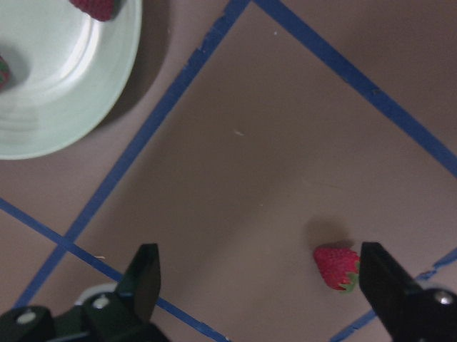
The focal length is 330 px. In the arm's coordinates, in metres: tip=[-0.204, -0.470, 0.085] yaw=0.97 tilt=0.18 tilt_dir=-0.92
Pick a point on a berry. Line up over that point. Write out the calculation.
Berry: pixel (336, 266)
Where the gripper would land: (259, 180)
Offset right in the image ≈ 0.054 m
Offset up in the image ≈ -0.056 m
Image right, in the arm's axes = (cos(yaw), sin(yaw)) = (cos(0.97), sin(0.97)) = (0.565, 0.825)
Image up, in the arm's axes = (-sin(yaw), cos(yaw)) = (-0.825, 0.565)
Move = offset right × image right + offset up × image up = 0.054 × (0.565, 0.825) + (-0.056) × (-0.825, 0.565) = (0.077, 0.013) m
Goal = tip + move = (-0.204, -0.470) + (0.077, 0.013) = (-0.127, -0.457) m
Distance to move = √(0.077² + 0.013²) = 0.078 m
Lined up already (within 0.02 m)? 0.078 ≥ 0.02, so no
